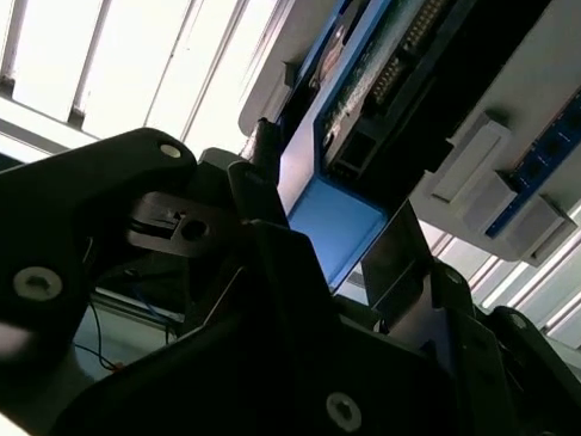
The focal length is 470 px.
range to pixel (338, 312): 8.1 cm.
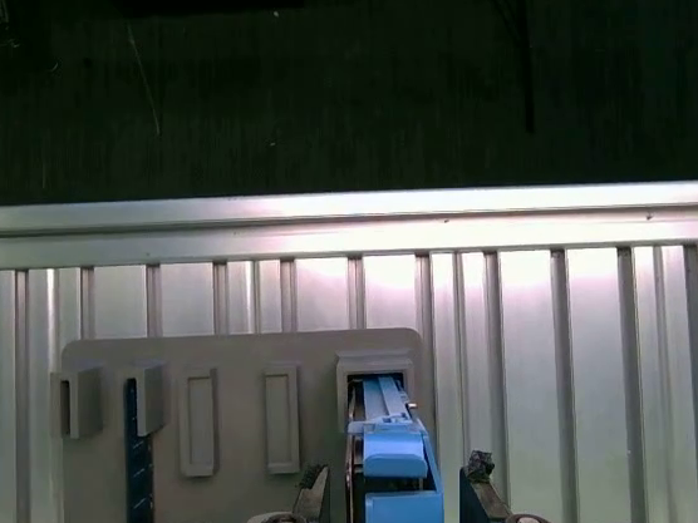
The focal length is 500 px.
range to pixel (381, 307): 28.9 cm.
